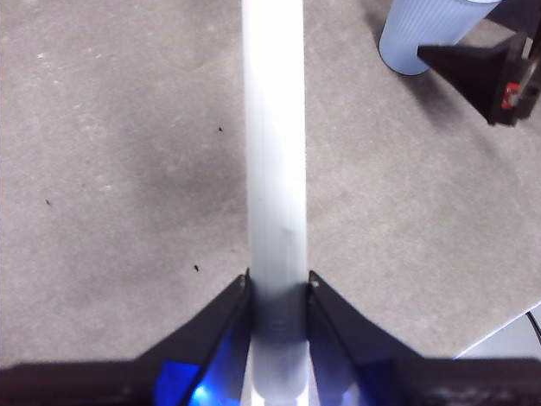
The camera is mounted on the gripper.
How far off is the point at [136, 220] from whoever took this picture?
31.2 cm
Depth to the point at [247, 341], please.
12.0 cm
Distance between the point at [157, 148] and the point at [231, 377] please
26.4 cm
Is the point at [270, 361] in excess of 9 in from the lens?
no
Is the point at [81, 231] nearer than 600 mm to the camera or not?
yes
